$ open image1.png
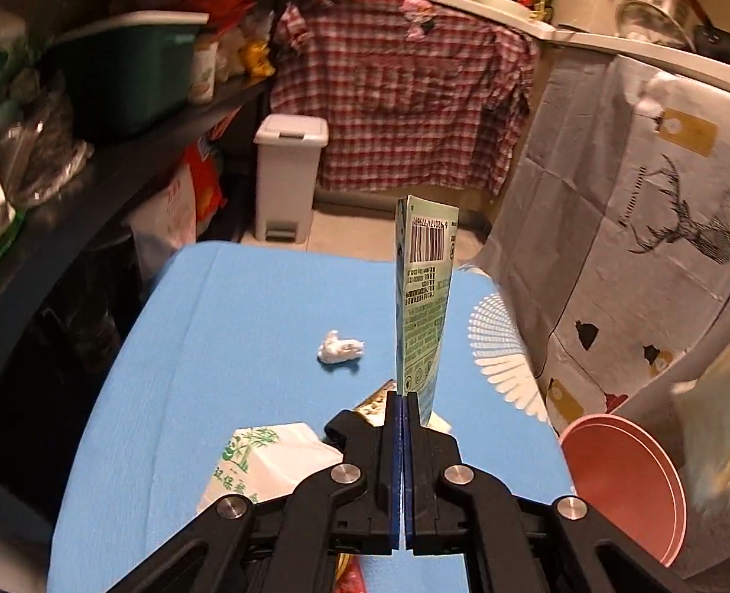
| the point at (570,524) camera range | 5.3 cm |
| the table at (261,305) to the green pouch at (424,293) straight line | 31.9 cm |
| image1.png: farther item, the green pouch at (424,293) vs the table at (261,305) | The table |
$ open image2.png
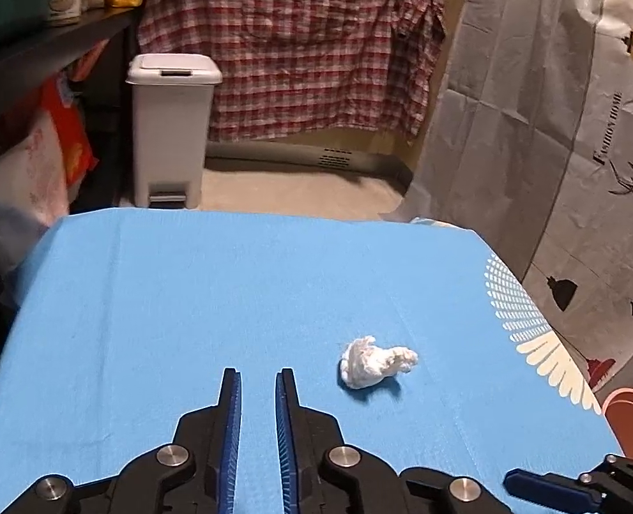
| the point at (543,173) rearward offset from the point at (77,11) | 27.5 cm |
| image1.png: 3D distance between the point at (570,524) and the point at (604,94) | 86.6 cm |
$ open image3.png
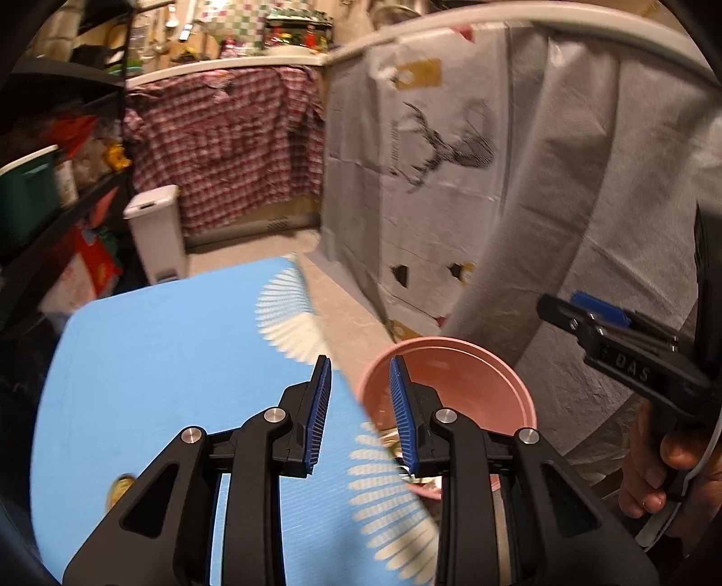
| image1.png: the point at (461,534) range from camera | 6.1 cm |
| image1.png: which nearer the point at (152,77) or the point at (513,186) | The point at (152,77) |
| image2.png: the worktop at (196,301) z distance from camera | 26.2 cm |
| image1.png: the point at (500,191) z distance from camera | 112.4 cm |
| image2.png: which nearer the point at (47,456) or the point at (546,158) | The point at (47,456) |
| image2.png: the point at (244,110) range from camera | 97.1 cm |
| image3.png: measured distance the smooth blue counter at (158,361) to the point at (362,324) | 60.8 cm |
